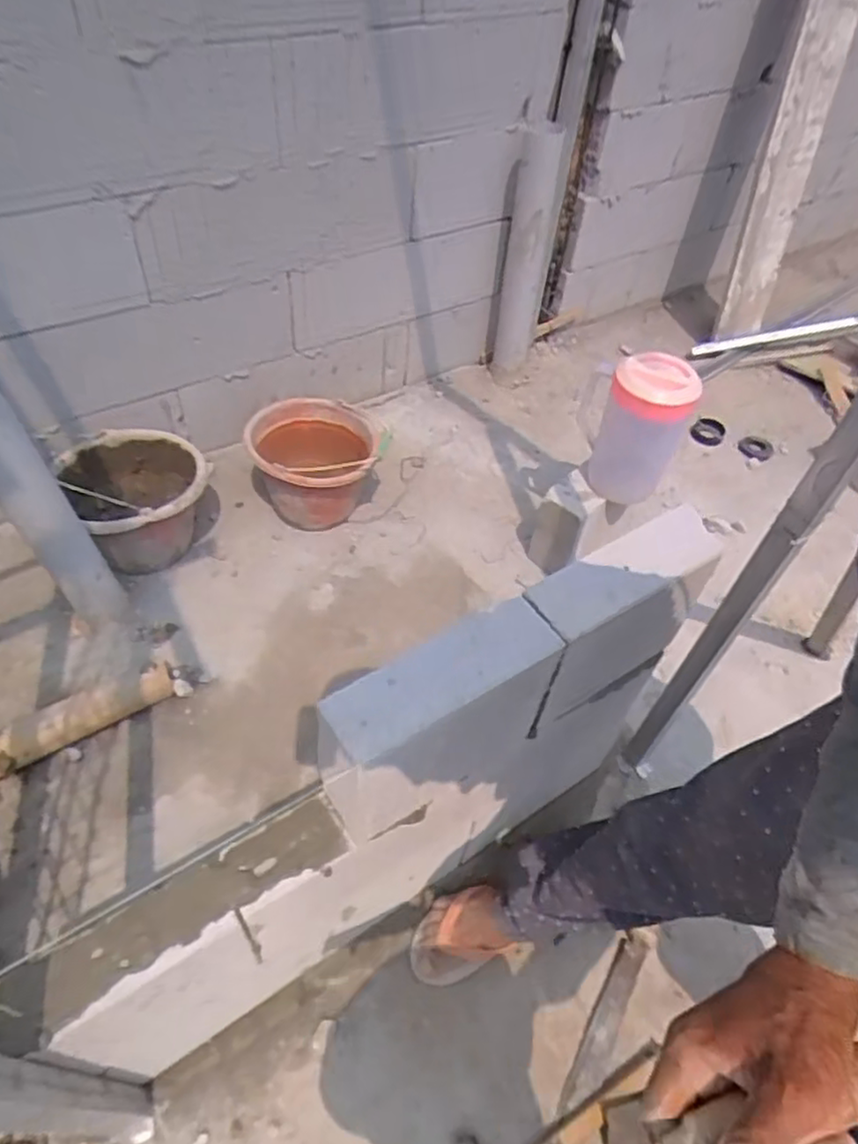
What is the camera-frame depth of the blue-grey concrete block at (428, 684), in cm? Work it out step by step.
Edge pixels: (321, 773), (561, 639)
True span parallel to the image plane ≈ 28.2 cm
Apparent span = √((561 - 321)² + (773 - 639)²) = 275 px
Focal length ≈ 700 px
Depth = focal length · true span / apparent span = 700 · 28.2 / 275 = 71.8 cm
